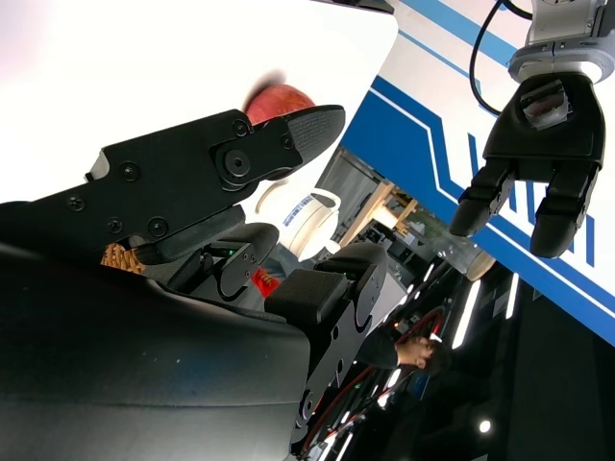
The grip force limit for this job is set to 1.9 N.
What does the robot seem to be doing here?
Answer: Picking up items from a table
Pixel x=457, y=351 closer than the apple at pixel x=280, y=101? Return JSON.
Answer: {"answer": false}
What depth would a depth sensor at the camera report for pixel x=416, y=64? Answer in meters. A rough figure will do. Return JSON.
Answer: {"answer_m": 1.1}
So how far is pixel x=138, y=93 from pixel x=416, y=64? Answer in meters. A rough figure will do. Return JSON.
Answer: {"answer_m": 1.0}
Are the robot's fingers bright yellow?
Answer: No, they are black.
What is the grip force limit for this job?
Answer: 1.9 N
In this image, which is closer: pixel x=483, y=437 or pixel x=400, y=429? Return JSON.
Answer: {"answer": "pixel x=483, y=437"}
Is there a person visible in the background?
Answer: Yes, a person with dark hair can be seen in the background.
